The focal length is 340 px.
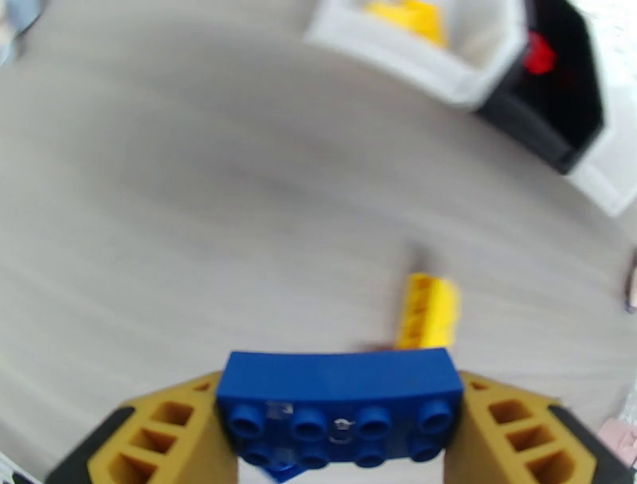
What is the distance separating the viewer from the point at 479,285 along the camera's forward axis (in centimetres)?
23.9

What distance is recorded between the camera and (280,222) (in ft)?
0.643

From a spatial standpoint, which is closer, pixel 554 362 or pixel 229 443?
pixel 229 443

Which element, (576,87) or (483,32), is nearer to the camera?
(483,32)

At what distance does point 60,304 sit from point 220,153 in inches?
5.86

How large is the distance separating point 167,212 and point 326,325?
11.9 centimetres

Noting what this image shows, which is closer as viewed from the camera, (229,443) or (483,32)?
(229,443)

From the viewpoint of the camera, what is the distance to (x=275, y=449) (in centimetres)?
7.2

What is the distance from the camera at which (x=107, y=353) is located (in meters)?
0.161

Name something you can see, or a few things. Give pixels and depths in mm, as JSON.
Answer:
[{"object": "table", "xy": [159, 199], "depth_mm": 175}, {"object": "blue brick", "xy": [338, 382], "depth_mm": 71}]

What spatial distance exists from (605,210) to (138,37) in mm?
454

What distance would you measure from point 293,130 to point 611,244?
41.5 centimetres

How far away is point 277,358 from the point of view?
7.8 centimetres

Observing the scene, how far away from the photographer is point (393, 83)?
0.219 metres

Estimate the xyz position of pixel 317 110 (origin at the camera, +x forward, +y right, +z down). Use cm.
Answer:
(20.3, -1.1, -7.7)

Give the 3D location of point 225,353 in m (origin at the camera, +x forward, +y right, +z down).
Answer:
(0.185, -0.066, 0.074)

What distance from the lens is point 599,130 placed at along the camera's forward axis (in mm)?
199

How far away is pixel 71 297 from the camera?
154 mm
